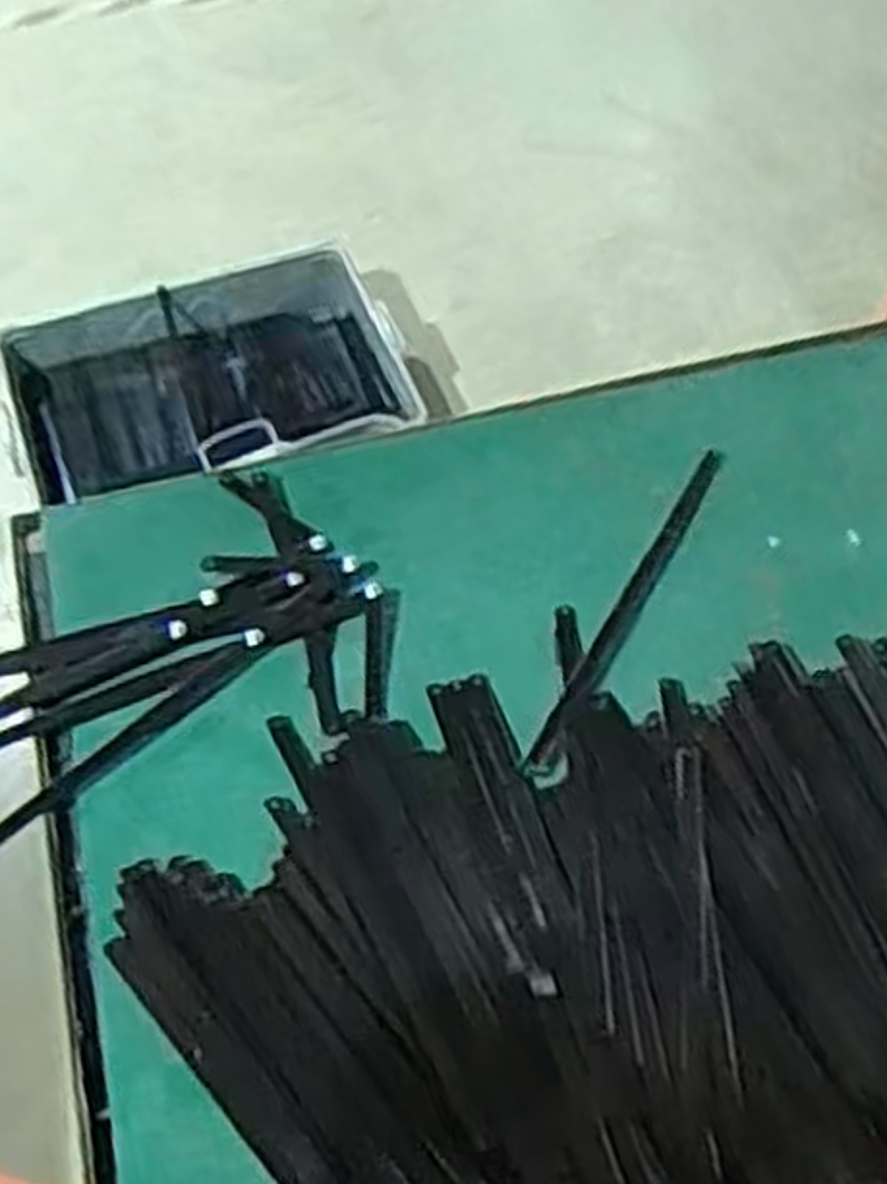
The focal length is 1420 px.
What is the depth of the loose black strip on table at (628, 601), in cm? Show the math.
Opposite edges: (719, 451), (531, 777)
True span ~ 24.6 cm
Apparent span = sqrt((719 - 531)**2 + (777 - 451)**2) = 376 px
Distance from the camera = focal length * true span / apparent span = 1420 * 24.6 / 376 = 92.9 cm
